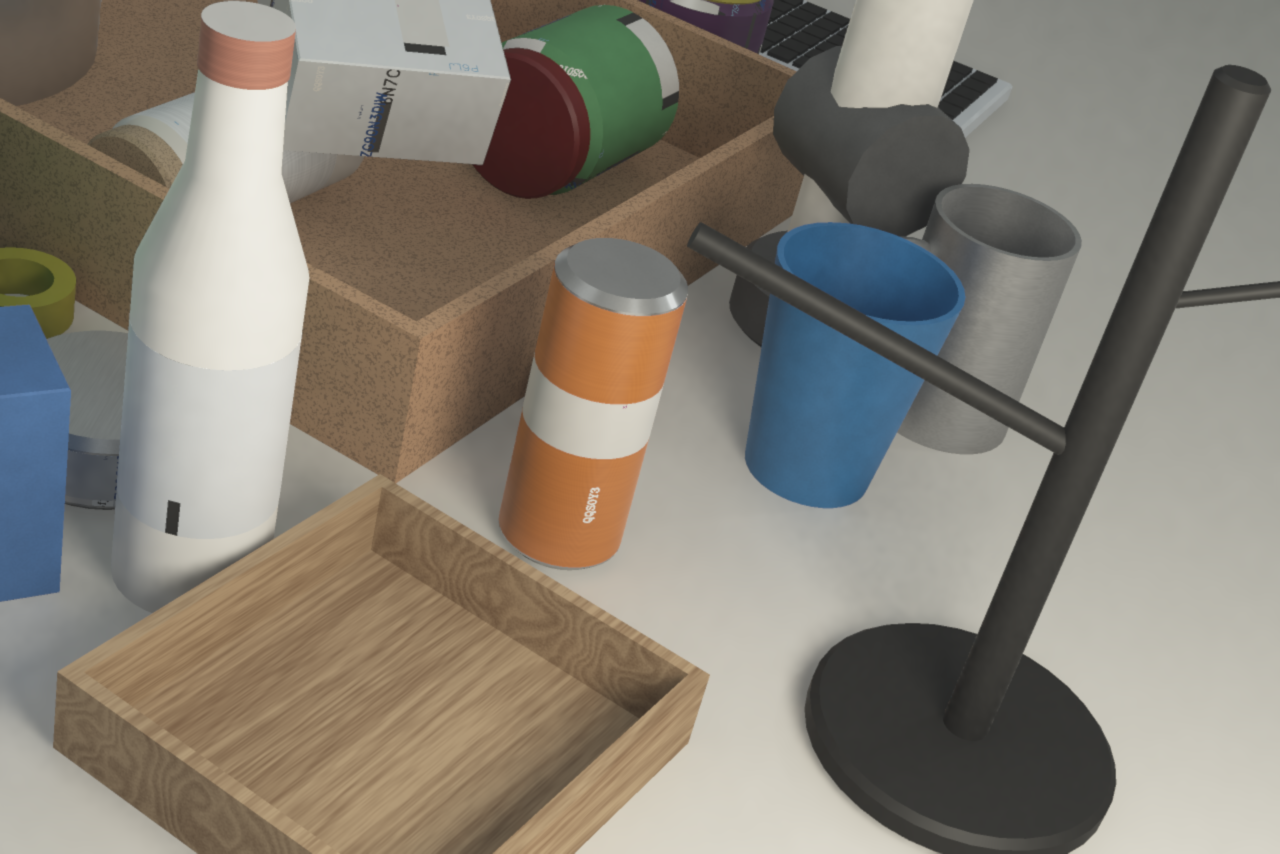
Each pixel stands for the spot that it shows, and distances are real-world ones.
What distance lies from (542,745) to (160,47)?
0.58 meters

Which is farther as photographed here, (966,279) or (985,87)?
(985,87)

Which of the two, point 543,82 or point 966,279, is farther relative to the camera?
point 543,82

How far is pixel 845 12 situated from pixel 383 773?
879 mm

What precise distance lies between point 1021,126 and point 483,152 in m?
0.48

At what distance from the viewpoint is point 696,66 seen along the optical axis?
1.10m

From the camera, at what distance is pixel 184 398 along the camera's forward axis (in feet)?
2.13

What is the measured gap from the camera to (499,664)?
72.1cm

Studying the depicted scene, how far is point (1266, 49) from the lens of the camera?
1529mm

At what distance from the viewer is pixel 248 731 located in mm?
664

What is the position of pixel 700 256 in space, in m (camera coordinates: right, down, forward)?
(0.032, -0.091, 0.996)

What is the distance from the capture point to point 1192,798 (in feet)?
2.46

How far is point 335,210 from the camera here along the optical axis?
97.9 cm

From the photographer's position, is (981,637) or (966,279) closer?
(981,637)

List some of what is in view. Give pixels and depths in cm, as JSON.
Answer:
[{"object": "tray", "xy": [378, 697], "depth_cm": 69.2}, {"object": "cup", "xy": [832, 378], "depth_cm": 81.0}]

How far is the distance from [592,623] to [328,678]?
100mm

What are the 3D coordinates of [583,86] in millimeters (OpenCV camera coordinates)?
(-30, -180, 991)

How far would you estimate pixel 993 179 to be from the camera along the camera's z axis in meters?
1.20
